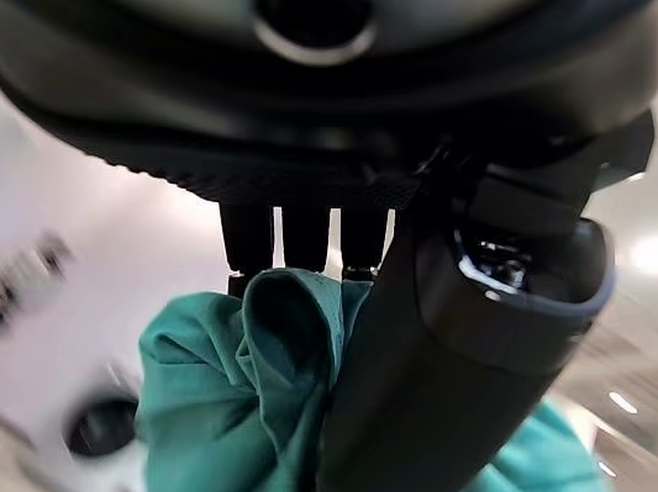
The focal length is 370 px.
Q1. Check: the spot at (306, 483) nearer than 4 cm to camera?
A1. No

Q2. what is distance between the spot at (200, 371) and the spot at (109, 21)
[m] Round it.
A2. 0.09 m

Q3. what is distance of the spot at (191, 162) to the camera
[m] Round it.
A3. 0.06 m

